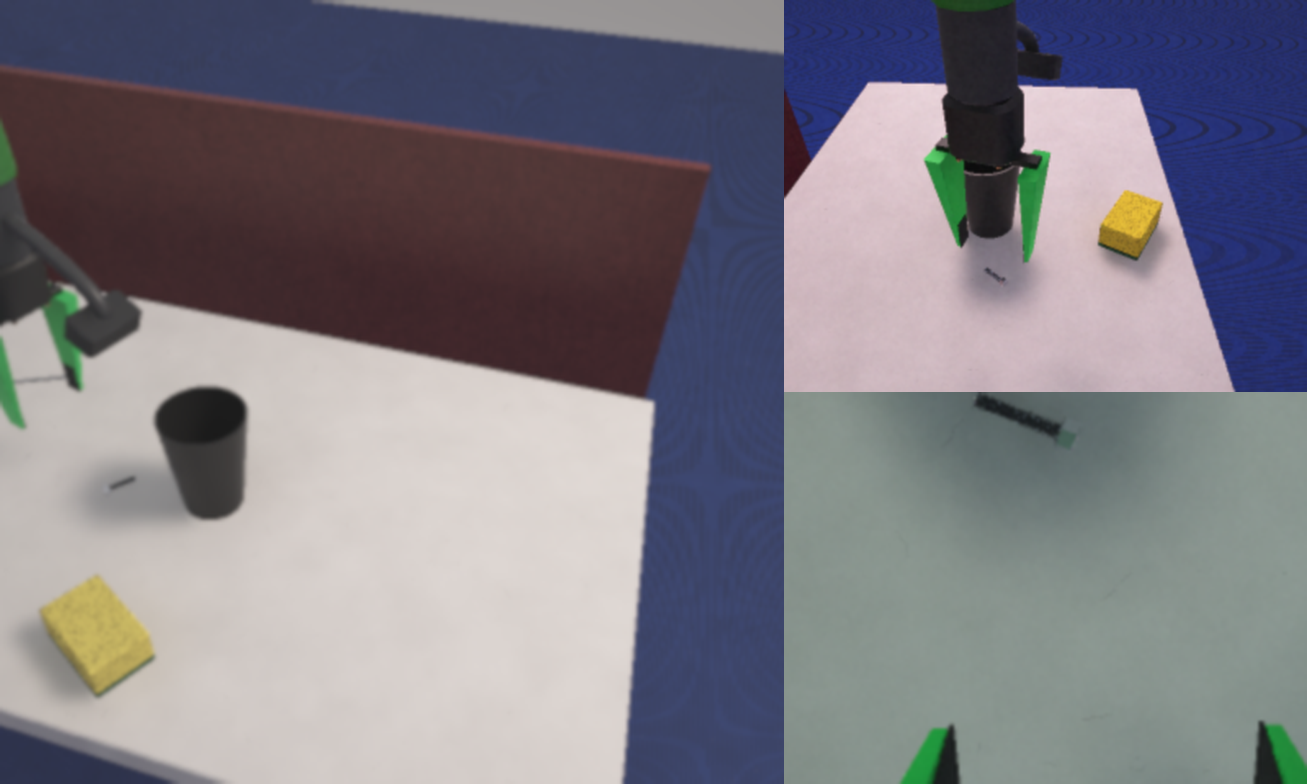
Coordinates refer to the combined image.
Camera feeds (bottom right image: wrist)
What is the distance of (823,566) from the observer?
0.869ft

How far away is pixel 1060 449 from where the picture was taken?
0.234 metres

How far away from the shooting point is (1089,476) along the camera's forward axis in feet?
0.798

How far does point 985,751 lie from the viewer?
0.299 meters

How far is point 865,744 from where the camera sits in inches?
11.81
